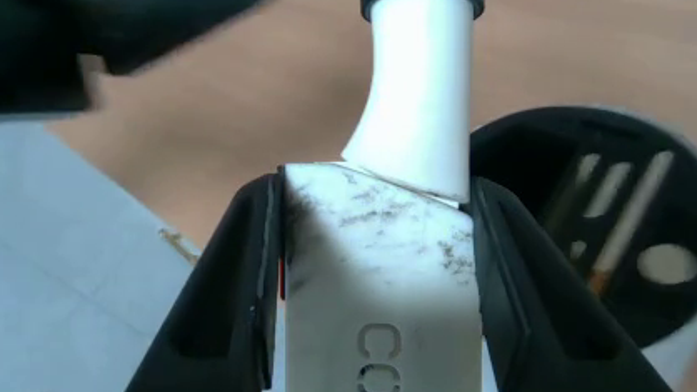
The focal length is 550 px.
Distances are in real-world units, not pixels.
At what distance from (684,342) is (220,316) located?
0.21 meters

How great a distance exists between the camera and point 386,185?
121 millimetres

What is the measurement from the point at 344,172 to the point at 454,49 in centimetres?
3.7

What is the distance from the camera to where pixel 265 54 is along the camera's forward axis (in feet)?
2.65

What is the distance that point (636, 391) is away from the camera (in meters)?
0.07

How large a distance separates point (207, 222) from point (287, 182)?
0.53 metres

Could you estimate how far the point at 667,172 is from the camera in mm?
268

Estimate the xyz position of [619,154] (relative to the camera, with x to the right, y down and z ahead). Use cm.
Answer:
(13.8, -2.1, 28.4)

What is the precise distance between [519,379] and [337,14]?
78.1 cm

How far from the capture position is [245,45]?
2.771ft

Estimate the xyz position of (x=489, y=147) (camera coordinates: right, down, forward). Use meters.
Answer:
(0.078, -0.027, 0.308)

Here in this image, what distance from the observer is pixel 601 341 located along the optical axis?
0.279 ft

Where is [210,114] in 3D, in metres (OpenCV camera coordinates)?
(-0.194, -0.115, 0.765)

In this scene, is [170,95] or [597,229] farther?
[170,95]

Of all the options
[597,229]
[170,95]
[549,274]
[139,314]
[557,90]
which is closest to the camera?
[549,274]

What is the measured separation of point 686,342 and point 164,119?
2.386ft

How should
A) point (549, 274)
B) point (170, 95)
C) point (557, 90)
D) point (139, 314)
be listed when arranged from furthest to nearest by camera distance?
1. point (139, 314)
2. point (170, 95)
3. point (557, 90)
4. point (549, 274)

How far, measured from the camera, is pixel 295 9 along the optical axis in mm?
860

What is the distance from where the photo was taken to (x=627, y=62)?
0.58 metres

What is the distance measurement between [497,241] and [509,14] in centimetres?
65.1

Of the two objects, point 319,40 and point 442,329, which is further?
point 319,40

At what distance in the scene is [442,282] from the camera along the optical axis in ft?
0.39

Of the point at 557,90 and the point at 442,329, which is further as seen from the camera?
the point at 557,90
